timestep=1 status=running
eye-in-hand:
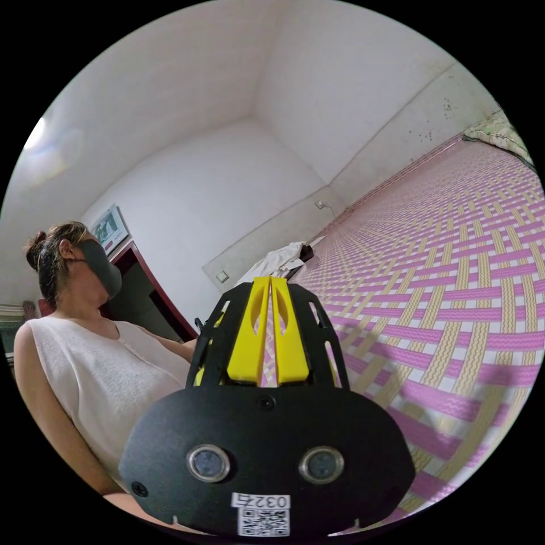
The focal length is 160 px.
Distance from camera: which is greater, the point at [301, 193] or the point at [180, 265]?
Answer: The point at [301, 193] is more distant.
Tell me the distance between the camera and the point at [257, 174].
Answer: It's 5.5 ft away.
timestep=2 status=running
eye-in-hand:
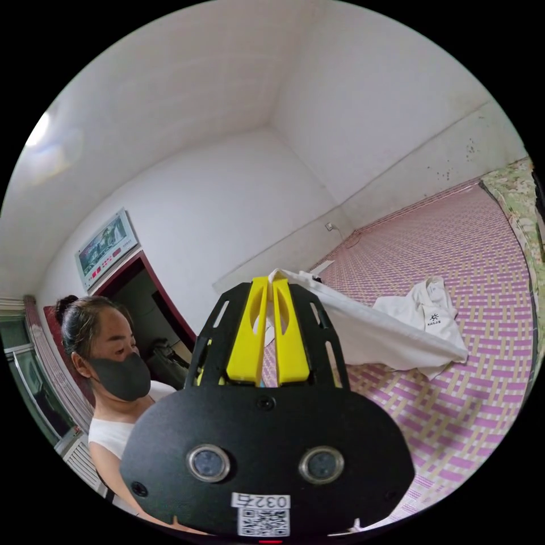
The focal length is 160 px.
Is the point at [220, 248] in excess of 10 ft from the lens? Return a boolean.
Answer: false
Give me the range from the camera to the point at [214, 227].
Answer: The depth is 5.3 ft.
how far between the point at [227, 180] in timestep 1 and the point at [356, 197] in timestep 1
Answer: Roughly 5.0 ft.
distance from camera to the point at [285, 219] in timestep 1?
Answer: 5.6 ft.
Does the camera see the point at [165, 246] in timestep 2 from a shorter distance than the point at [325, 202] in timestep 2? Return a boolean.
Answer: true
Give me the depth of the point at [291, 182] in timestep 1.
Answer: Around 5.8 ft.
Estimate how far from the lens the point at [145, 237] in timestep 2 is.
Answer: Roughly 4.7 ft.
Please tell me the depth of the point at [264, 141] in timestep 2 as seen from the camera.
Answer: It's roughly 5.7 ft from the lens.
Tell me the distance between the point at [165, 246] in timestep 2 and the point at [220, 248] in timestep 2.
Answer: The distance is about 2.1 ft.
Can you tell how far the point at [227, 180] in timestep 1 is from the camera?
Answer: About 5.3 ft.
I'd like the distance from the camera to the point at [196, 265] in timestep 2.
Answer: I'd estimate 5.2 ft.
